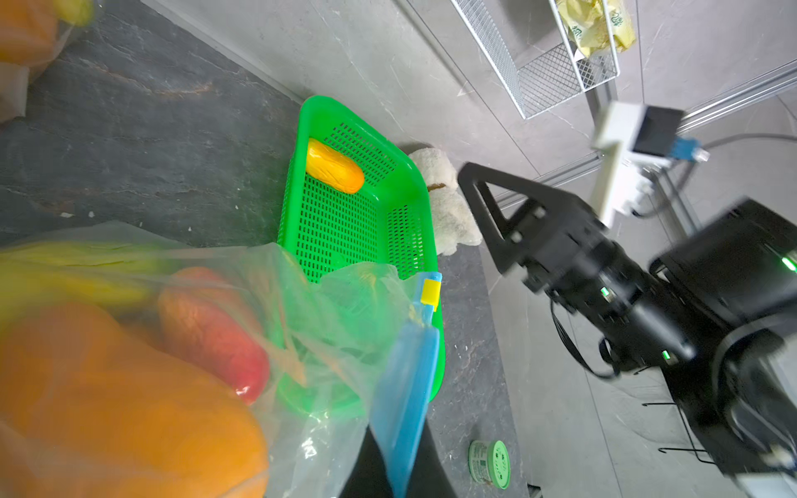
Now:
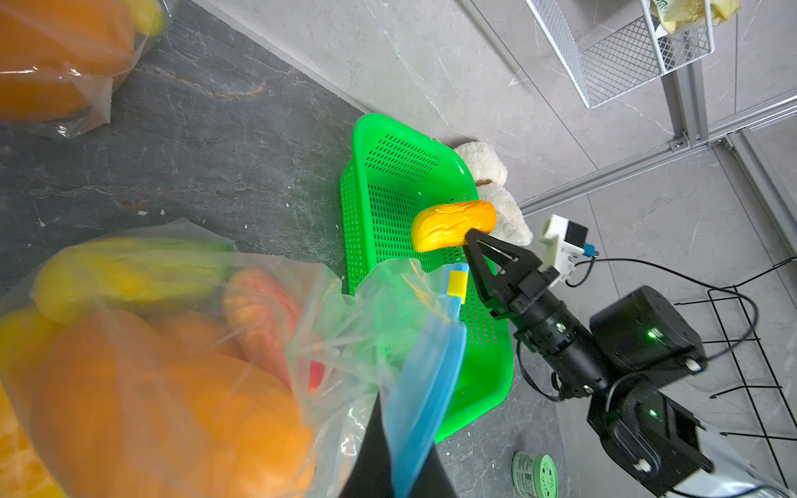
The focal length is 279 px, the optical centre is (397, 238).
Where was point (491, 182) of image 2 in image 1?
[444, 186]
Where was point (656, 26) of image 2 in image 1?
[574, 50]
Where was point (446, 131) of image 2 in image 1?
[401, 136]
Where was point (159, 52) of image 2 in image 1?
[87, 44]
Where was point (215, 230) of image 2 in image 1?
[154, 234]
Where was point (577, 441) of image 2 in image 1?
[528, 426]
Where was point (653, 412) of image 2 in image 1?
moved
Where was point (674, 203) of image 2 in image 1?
hidden
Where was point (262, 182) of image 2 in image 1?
[208, 183]
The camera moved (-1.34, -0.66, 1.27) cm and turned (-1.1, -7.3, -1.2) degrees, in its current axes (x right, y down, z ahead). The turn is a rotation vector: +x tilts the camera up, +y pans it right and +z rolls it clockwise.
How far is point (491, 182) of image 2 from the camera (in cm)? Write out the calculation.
Same point in image 1: (444, 186)
Lens distortion: small
With the camera's turn undone = (444, 186) rotated by (1.1, 7.3, 1.2) degrees = (483, 180)
Shift in x = 483 − 491 = -8 px, too small to triangulate
Depth by eye ≈ 59.2 cm
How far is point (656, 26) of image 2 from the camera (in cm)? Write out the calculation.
Same point in image 1: (574, 50)
Lens distortion: small, but non-square pixels can throw off triangulation
Depth by eye ≈ 32.8 cm
